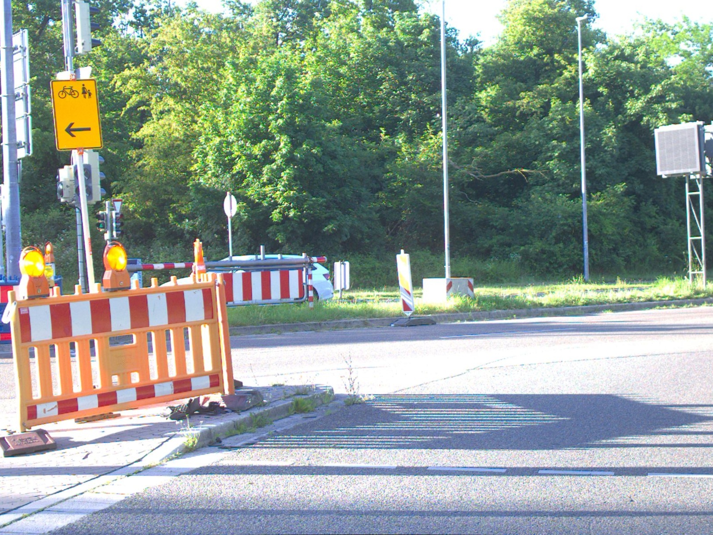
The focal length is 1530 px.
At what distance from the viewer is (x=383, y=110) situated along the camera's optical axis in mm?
67132

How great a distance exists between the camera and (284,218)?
56492 millimetres

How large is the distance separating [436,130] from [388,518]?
59466 mm

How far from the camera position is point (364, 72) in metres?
66.6

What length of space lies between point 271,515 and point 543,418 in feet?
16.1

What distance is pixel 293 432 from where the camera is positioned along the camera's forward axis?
11.9 metres

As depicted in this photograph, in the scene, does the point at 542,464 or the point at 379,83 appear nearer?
the point at 542,464

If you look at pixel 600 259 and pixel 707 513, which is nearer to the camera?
pixel 707 513

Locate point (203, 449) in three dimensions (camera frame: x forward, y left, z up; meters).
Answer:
(10.73, 1.07, -1.27)

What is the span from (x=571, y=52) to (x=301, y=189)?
720 inches

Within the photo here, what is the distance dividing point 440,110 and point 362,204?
9592 millimetres

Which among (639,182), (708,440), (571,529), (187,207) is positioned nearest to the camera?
(571,529)

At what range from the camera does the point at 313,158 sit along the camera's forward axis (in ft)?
181

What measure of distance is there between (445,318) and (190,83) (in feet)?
120

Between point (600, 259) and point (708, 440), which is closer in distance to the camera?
point (708, 440)

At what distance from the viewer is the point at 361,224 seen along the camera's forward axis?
56.3 m

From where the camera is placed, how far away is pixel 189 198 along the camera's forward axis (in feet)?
197

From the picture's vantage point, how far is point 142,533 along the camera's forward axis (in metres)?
7.88

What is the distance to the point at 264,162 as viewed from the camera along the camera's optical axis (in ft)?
183

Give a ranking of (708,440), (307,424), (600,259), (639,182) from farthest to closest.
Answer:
(639,182)
(600,259)
(307,424)
(708,440)

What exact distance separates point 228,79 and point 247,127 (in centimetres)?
770

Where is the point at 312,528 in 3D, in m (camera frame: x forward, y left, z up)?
(8.05, 0.23, -1.36)

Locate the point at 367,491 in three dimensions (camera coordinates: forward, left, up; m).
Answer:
(9.20, -0.07, -1.34)
